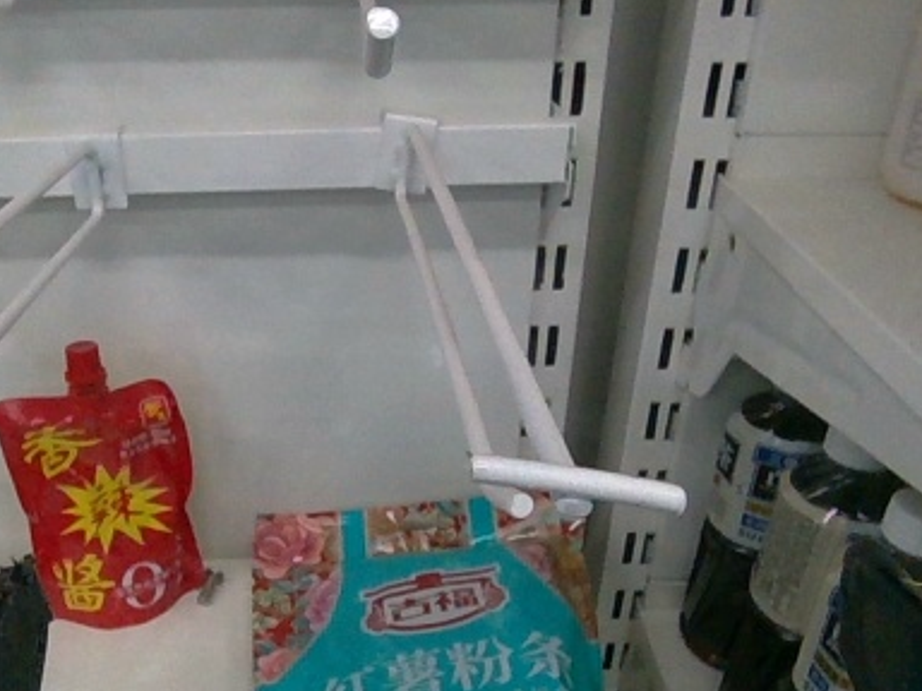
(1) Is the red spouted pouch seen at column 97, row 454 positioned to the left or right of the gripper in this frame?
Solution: left
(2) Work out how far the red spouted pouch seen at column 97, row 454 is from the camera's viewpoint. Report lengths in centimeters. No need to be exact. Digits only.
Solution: 52
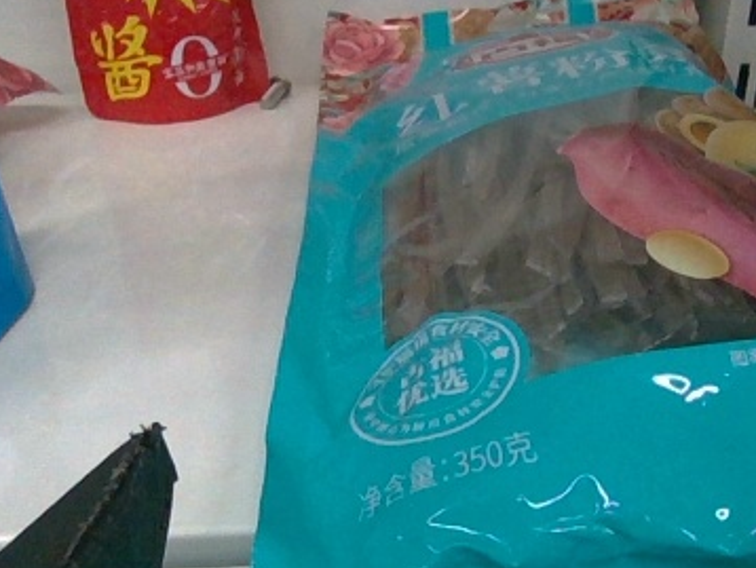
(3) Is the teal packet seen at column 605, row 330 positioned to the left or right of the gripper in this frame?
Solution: right
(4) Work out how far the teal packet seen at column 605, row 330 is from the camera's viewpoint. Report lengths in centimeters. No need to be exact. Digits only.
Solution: 20
